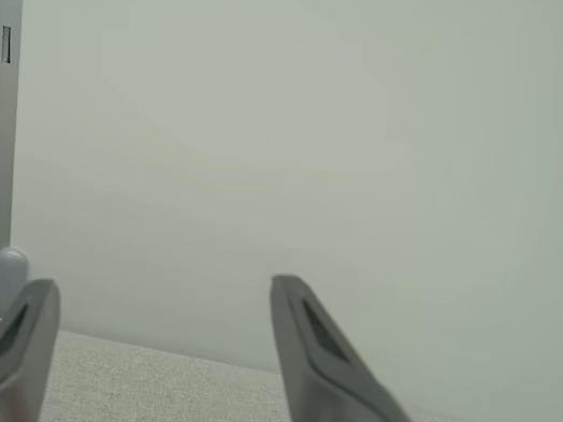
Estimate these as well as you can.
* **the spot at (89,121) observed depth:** 54cm
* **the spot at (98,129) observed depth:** 54cm
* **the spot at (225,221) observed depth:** 61cm
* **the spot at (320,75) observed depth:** 54cm
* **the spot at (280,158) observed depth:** 58cm
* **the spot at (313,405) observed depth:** 9cm
